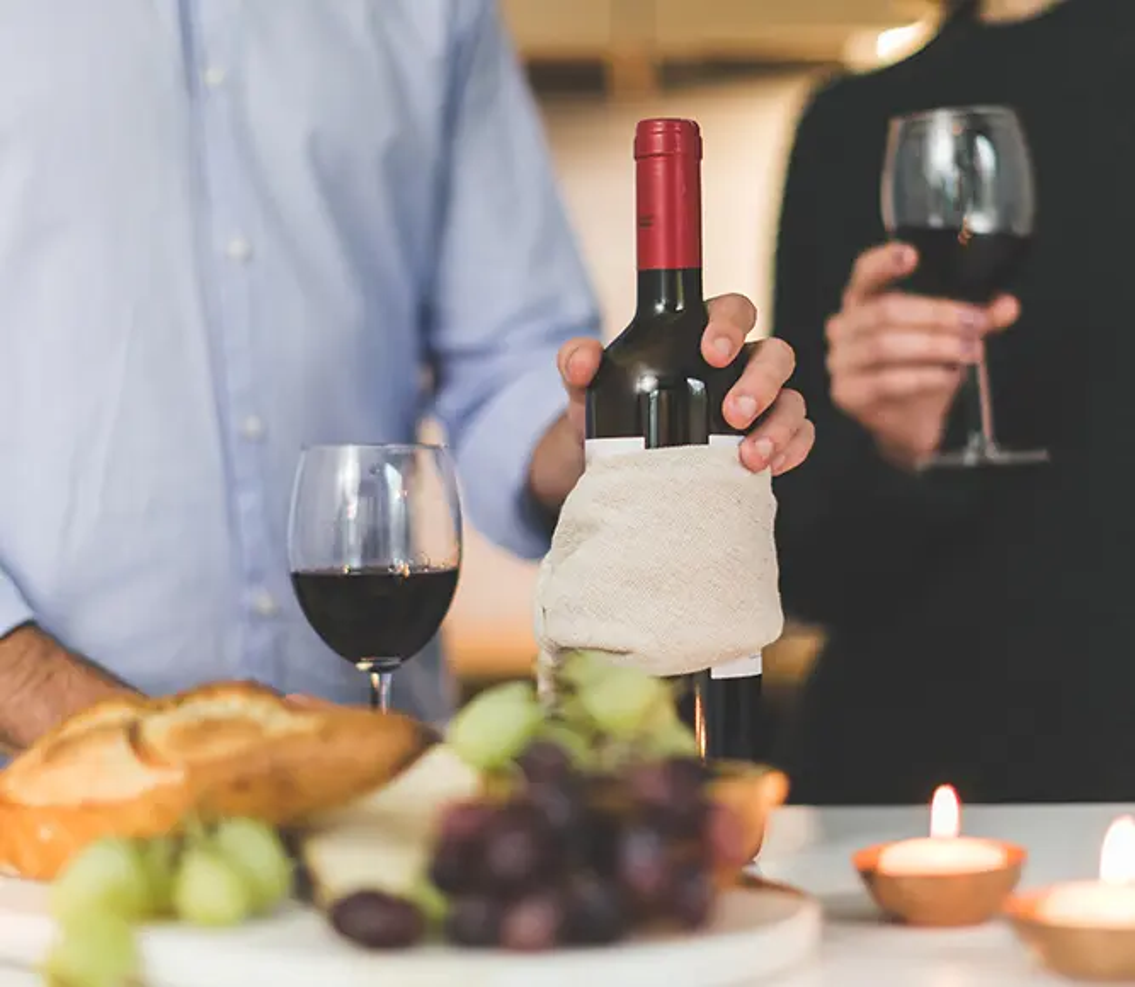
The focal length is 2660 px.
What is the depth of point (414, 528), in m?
1.222
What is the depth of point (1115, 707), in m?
1.749
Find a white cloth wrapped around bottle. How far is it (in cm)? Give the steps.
Pixel: (662, 562)
Opposite edges: (536, 621), (775, 511)
Apparent size = √((775 - 536)² + (621 - 511)²) = 263 px
Actual size ≈ 11.2 cm
Depth = focal length · actual size / apparent size = 2660 · 11.2 / 263 = 113.3 cm
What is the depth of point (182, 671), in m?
1.552
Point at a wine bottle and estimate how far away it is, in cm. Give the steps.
Pixel: (673, 385)
Opposite edges: (647, 119), (713, 753)
Apparent size = √((713 - 647)² + (753 - 119)²) = 637 px
Actual size ≈ 28.4 cm
Depth = focal length · actual size / apparent size = 2660 · 28.4 / 637 = 118.6 cm
